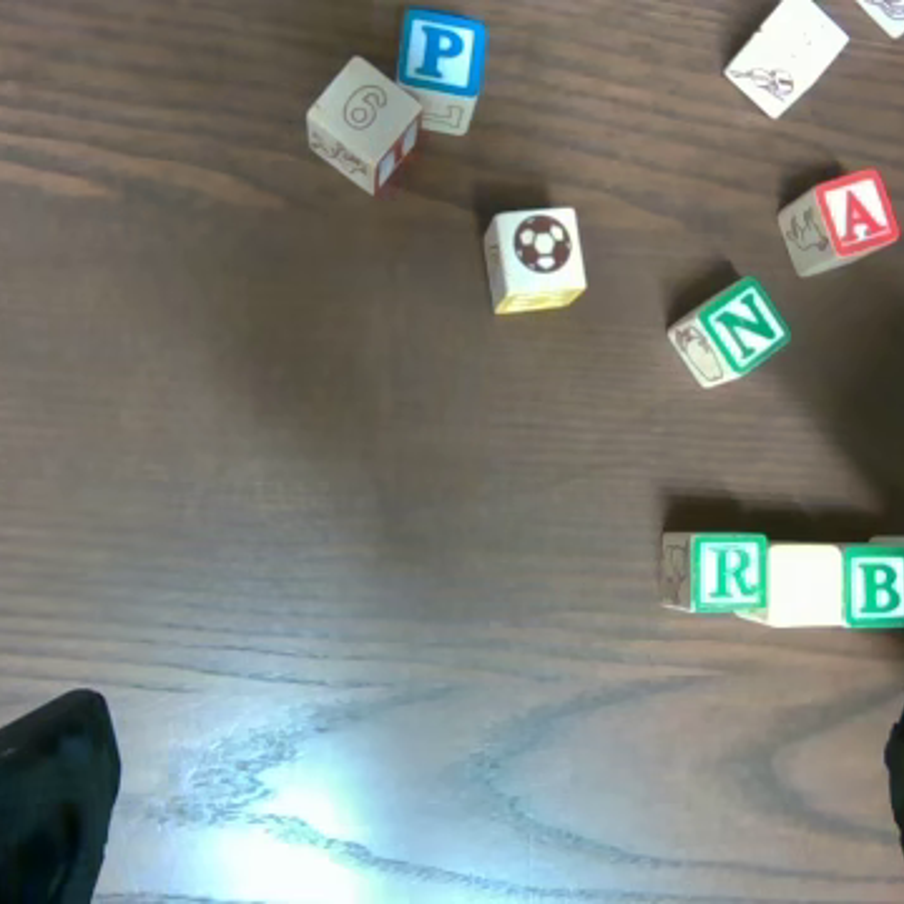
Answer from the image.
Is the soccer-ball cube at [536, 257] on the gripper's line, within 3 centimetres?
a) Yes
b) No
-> a
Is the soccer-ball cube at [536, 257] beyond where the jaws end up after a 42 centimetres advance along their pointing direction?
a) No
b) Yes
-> a
